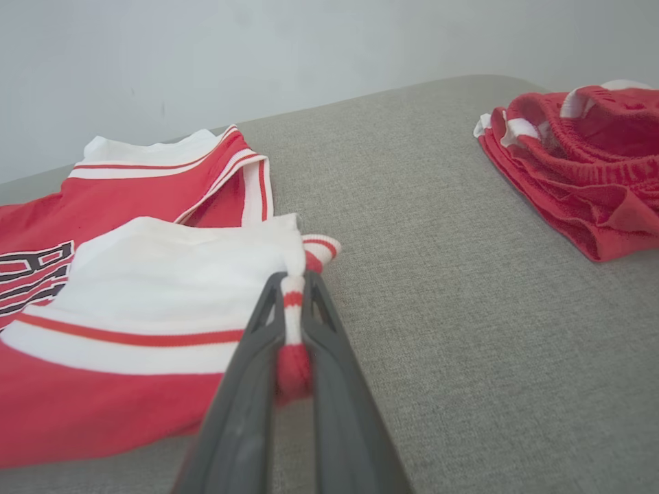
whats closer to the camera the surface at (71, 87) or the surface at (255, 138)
surface at (255, 138)
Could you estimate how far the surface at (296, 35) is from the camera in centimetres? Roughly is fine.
52
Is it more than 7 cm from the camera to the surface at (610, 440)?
Yes.
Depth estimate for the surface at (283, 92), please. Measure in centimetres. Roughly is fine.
56
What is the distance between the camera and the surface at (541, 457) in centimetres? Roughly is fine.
12
